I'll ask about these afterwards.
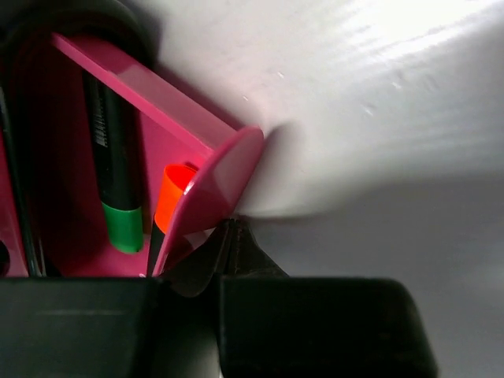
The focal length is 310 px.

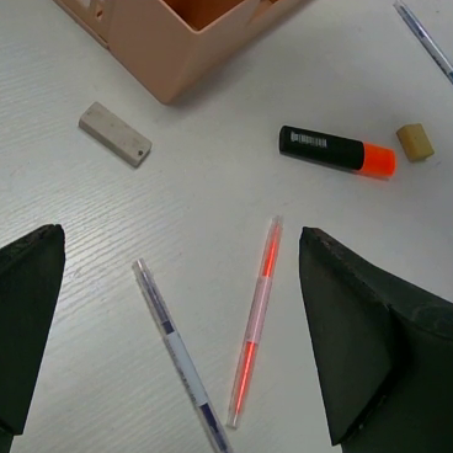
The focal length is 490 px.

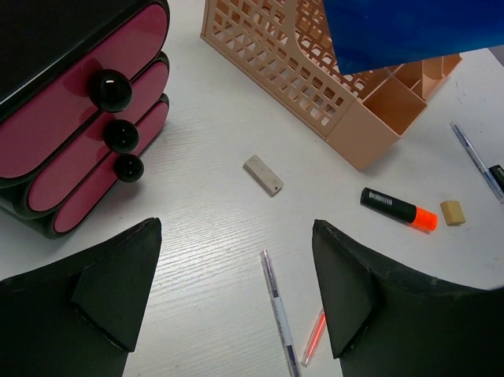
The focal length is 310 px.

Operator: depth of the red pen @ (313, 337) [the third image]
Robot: ~12.8 inches
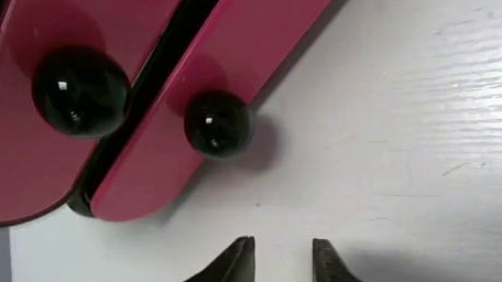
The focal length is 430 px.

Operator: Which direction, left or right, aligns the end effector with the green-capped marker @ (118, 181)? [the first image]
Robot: left
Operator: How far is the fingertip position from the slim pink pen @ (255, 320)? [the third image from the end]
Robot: ~8.3 inches
